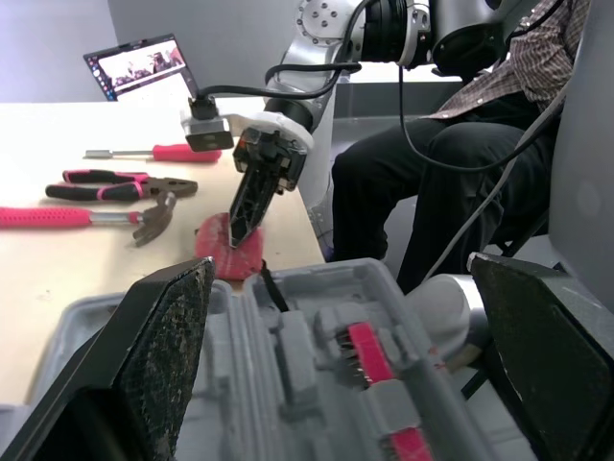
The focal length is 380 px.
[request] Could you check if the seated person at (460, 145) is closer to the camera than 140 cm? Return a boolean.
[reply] True
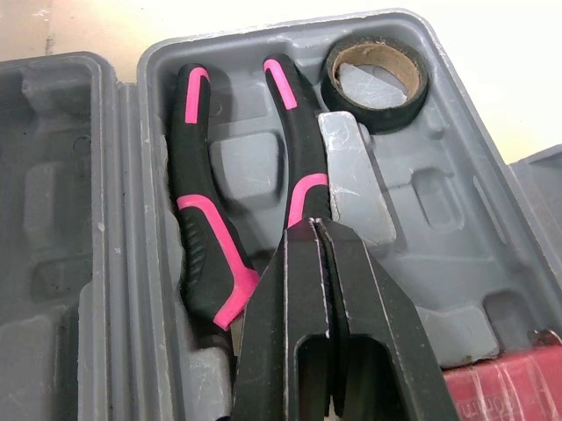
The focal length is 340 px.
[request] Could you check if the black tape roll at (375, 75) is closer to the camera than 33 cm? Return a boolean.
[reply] True
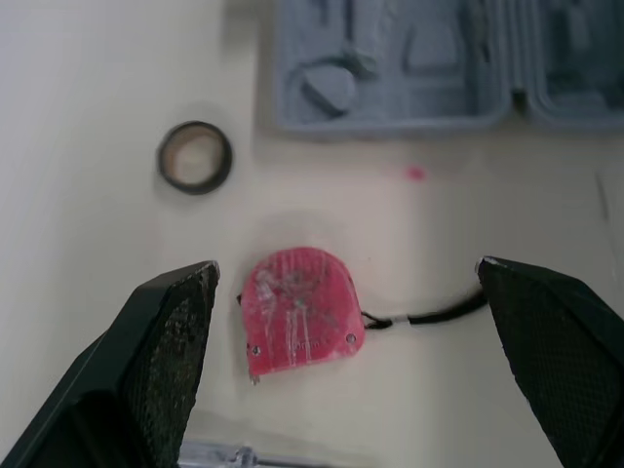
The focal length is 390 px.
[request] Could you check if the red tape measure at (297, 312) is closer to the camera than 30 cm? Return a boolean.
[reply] True
